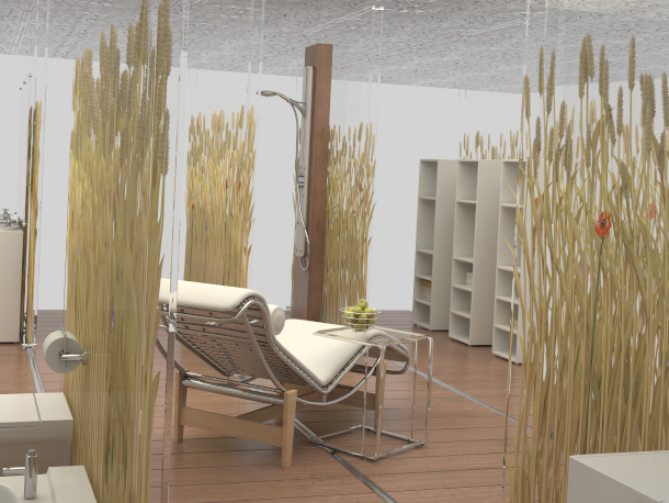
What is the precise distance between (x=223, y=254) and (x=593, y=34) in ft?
13.6

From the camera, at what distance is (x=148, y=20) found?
2.13 m

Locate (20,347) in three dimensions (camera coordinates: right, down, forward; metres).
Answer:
(-2.19, 0.67, 6.73)

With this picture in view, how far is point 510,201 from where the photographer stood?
7370 millimetres

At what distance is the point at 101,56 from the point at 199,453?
220 cm

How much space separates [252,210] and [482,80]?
3155 mm

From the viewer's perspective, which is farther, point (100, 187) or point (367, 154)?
point (367, 154)

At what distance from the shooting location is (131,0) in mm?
2383

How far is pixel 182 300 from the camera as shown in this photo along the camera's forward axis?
4.09 m

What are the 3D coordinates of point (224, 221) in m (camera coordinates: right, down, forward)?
(-0.74, -0.20, 6.50)

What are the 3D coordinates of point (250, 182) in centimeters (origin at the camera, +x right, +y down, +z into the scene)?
(-54, -44, 617)

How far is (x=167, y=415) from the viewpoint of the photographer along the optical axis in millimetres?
2205

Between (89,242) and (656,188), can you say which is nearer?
(656,188)

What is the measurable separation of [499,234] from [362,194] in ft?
3.52

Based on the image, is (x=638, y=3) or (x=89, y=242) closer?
(x=638, y=3)

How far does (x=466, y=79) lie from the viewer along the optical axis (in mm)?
8595

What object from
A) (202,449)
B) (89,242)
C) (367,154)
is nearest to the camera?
(89,242)

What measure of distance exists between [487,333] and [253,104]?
2.87 metres

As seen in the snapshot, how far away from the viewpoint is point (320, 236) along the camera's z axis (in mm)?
8271

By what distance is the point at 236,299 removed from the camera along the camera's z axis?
13.1ft

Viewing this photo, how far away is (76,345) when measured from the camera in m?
3.07

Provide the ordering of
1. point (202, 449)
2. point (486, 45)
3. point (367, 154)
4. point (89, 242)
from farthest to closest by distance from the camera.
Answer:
1. point (486, 45)
2. point (367, 154)
3. point (202, 449)
4. point (89, 242)

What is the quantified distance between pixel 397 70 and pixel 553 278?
1106 centimetres
